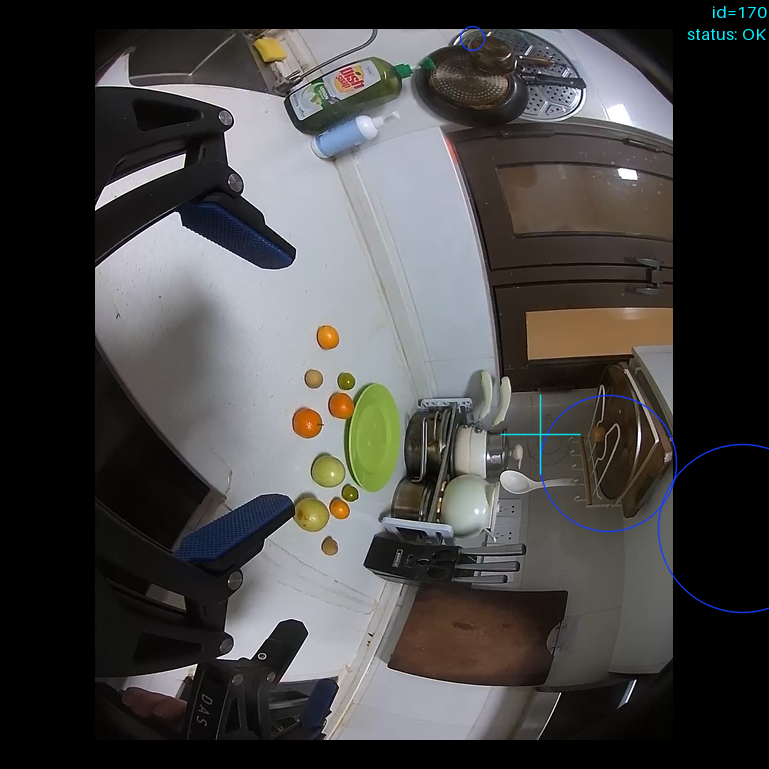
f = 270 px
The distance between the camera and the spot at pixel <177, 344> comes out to twenty-one centimetres.
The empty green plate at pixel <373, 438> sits fifty-six centimetres from the camera.
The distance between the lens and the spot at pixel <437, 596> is fifty centimetres.
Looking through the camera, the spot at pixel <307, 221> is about thirty-nine centimetres away.
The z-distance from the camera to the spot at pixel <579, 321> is fifty-eight centimetres.
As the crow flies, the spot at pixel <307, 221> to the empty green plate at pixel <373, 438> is forty-three centimetres.
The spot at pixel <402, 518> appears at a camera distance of sixty-two centimetres.
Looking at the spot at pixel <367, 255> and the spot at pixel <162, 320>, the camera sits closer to the spot at pixel <162, 320>.
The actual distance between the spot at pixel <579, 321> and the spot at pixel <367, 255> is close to fifty-nine centimetres.
